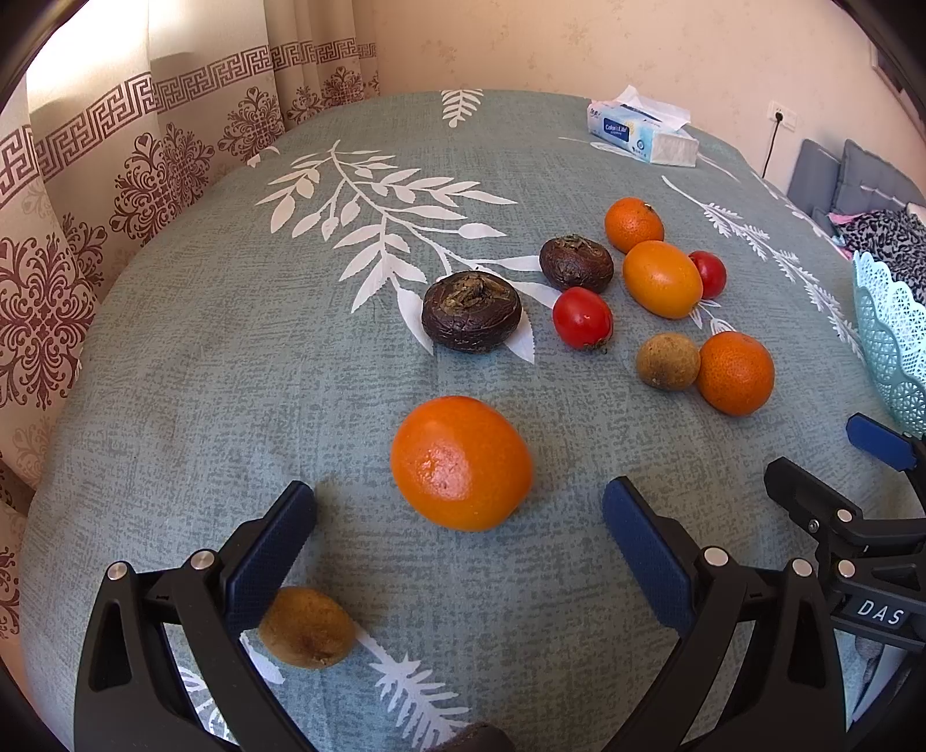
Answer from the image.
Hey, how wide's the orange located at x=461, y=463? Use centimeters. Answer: I'd estimate 4 centimeters.
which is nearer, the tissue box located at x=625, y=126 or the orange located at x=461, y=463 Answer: Going with the orange.
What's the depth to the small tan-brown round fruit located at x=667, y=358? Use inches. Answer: It's about 5 inches away.
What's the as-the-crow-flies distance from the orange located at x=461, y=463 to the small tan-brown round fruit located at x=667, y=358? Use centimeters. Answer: I get 9 centimeters.
